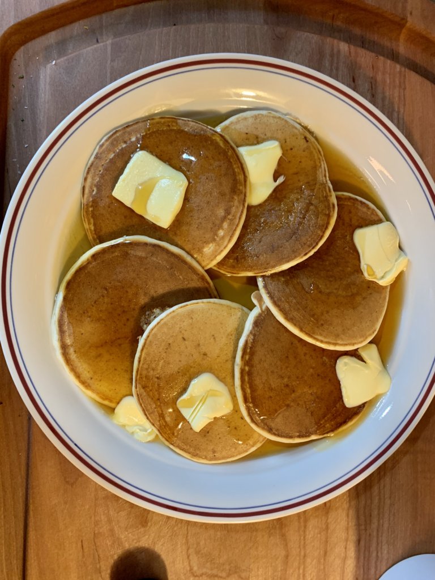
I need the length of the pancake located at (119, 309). Somewhere around 9.5cm.
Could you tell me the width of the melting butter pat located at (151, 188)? roughly 3.3cm
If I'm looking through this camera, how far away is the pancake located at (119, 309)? It's about 31.3cm away.
